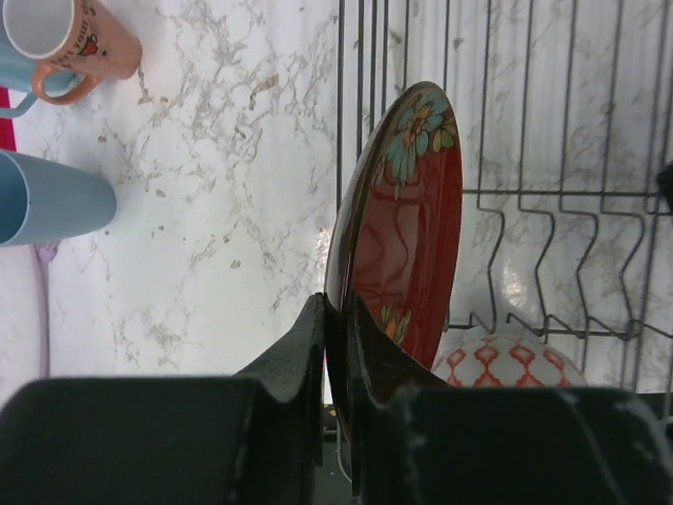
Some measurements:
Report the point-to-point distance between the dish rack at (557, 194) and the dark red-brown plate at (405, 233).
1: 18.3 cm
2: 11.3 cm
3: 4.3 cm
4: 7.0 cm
1
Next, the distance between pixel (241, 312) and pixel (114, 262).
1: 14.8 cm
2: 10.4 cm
1
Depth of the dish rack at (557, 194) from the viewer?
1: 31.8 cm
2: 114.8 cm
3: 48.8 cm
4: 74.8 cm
1
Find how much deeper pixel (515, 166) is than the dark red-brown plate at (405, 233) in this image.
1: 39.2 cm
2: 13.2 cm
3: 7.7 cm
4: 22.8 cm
2
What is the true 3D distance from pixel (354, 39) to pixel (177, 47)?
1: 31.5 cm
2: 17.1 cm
2
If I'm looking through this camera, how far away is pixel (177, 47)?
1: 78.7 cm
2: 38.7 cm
2
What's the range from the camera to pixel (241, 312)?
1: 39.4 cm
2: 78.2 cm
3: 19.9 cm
1
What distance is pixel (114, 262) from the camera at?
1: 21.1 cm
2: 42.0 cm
2
